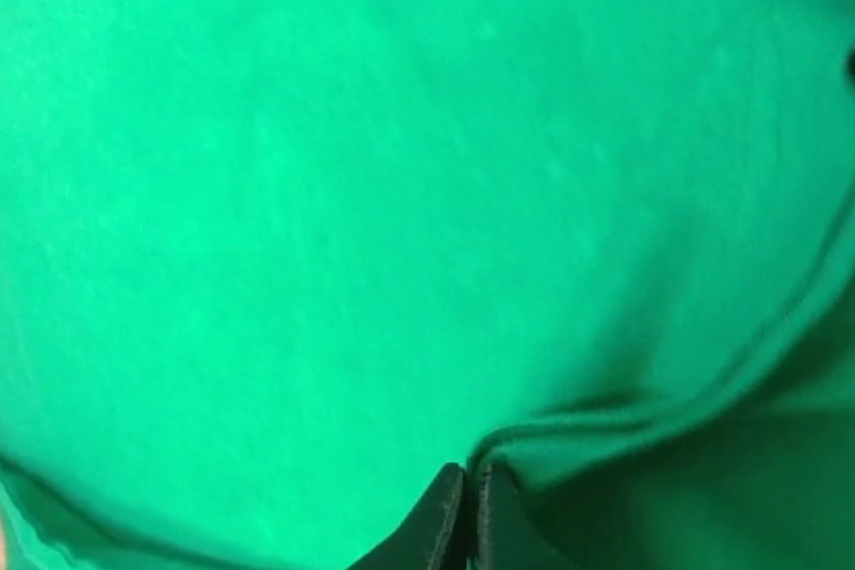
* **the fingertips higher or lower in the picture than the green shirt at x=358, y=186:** lower
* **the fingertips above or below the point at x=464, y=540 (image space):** above
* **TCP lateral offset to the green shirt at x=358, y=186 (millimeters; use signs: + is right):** -29
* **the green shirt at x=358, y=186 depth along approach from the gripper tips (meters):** 0.083
